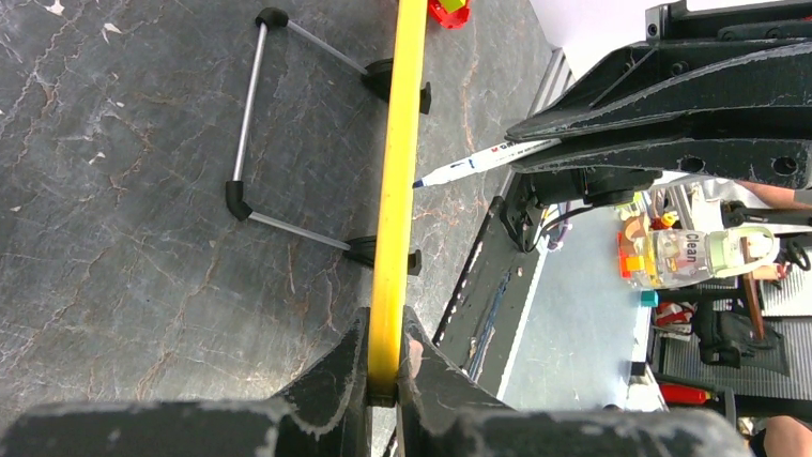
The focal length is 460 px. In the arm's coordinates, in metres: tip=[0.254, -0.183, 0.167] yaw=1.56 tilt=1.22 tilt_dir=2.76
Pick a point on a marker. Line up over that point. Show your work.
Marker: at (506, 152)
Going straight down, the gripper lands at: (183, 329)
Offset right in the image ≈ 0.095 m
Offset up in the image ≈ 0.087 m
Image right, in the arm's axes = (cos(yaw), sin(yaw)) = (cos(1.56), sin(1.56)) = (0.011, 1.000)
Image up, in the arm's axes = (-sin(yaw), cos(yaw)) = (-1.000, 0.011)
Move = offset right × image right + offset up × image up = 0.095 × (0.011, 1.000) + 0.087 × (-1.000, 0.011) = (-0.086, 0.096) m
New position = tip + move = (0.254, -0.183) + (-0.086, 0.096) = (0.168, -0.087) m
Length of the move = √((-0.086)² + 0.096²) = 0.129 m
Already lined up (within 0.02 m)? 0.129 ≥ 0.02, so no
